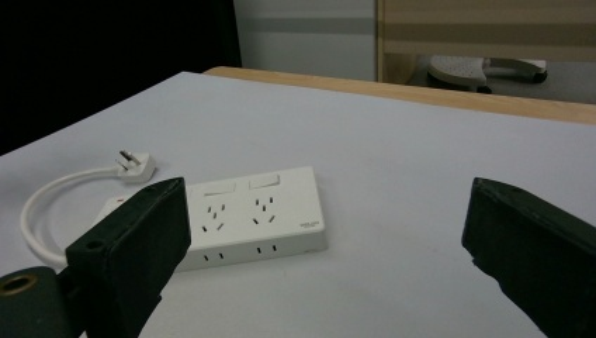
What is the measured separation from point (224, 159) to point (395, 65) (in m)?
1.531

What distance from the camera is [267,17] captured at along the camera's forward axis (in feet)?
5.374

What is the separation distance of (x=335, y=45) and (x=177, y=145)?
4.318 ft

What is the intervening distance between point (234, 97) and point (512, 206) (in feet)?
1.664

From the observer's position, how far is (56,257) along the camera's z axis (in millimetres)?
275

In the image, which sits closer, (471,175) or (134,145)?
(471,175)

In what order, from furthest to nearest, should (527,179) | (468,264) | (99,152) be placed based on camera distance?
1. (99,152)
2. (527,179)
3. (468,264)

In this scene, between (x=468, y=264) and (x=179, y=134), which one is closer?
(x=468, y=264)

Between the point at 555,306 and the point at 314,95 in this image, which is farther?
the point at 314,95

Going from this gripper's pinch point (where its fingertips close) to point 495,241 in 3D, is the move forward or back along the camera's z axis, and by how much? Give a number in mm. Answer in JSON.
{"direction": "back", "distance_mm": 32}

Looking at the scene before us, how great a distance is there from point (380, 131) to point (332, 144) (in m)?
0.063

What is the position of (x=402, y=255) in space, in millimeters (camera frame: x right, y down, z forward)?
(81, 67, 235)

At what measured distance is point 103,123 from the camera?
0.530 metres

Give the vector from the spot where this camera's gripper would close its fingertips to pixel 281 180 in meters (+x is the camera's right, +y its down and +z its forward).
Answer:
(-0.024, 0.005, 0.180)

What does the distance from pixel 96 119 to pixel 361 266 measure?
1.797 ft

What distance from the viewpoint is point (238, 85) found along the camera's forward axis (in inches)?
22.77

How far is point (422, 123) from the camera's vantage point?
38.2cm

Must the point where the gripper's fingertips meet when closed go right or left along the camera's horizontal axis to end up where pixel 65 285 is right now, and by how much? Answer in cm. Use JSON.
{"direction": "left", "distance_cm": 5.3}

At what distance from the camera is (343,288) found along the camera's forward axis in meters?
0.221

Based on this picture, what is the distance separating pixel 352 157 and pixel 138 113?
40.6 cm

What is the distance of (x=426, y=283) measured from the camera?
0.703 ft

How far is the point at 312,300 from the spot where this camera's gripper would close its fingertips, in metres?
0.136

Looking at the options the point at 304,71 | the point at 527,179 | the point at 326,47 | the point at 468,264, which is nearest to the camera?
the point at 468,264

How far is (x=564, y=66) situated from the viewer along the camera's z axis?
1766 mm

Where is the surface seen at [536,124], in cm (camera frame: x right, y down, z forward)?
(27.2, -5.0, 34.6)

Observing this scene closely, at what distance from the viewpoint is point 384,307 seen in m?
0.205

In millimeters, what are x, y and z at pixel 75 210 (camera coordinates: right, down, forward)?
(-251, 47, 343)
